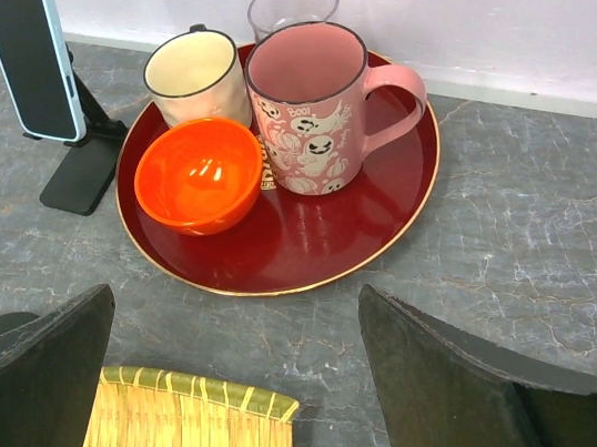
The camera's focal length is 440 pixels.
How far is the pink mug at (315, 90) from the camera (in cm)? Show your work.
Real span ≈ 12.4 cm
Edges: (268, 35), (369, 154)
Span in pixels = √((369 - 268)² + (154 - 35)²) = 156 px
Distance from the camera = focal length × real span / span in pixels = 440 × 12.4 / 156 = 35.0 cm
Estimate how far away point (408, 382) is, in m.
0.11
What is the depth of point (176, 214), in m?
0.37
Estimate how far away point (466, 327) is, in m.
0.31
